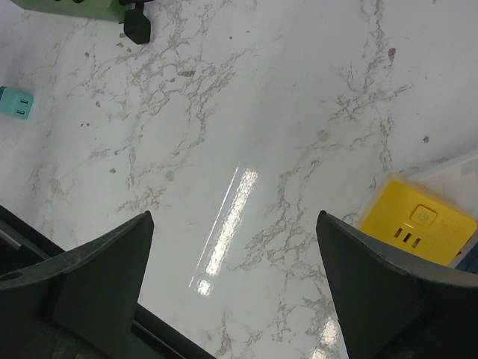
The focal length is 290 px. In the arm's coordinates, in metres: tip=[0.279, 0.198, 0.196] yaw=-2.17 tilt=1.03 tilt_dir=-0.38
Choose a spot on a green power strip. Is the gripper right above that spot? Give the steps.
Green power strip: at (110, 11)
Where the gripper would land: (291, 219)
Gap right in the image: about -0.228 m
Gap up in the image: about 0.279 m
Image right, in the arm's axes = (cos(yaw), sin(yaw)) = (cos(-2.17), sin(-2.17)) = (-0.564, -0.826)
Image up, in the arm's axes = (-sin(yaw), cos(yaw)) = (0.826, -0.564)
Move = gap right * image right + gap up * image up = -0.228 * (-0.564, -0.826) + 0.279 * (0.826, -0.564) = (0.359, 0.031) m
Goal = tip + move = (0.279, 0.198) + (0.359, 0.031) = (0.638, 0.229) m
Distance to move = sqrt(0.359^2 + 0.031^2) = 0.360 m
Lined up (within 0.02 m)? 0.360 >= 0.02, so no
